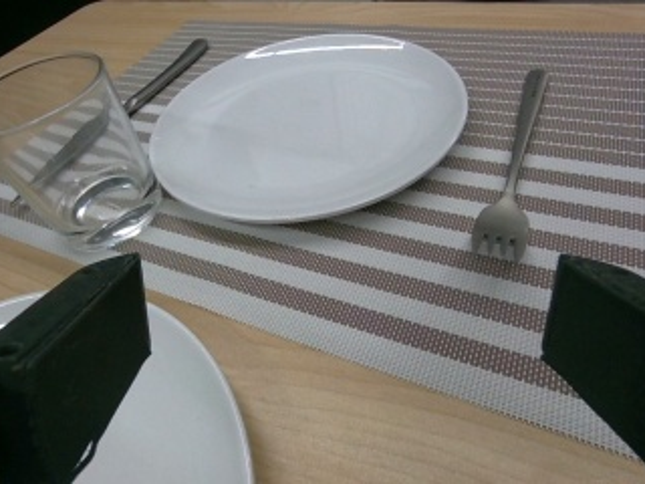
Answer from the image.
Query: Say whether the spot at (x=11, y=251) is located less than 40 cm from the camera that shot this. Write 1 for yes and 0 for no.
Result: 1
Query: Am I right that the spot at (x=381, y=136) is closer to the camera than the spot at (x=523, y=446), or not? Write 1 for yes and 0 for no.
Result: 0
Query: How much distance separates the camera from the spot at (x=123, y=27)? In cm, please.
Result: ~47.5 cm.
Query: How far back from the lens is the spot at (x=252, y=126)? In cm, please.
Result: ~29.9 cm.
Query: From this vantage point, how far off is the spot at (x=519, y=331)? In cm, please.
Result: ~18.0 cm.
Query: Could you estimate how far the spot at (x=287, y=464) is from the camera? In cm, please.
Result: ~15.9 cm.
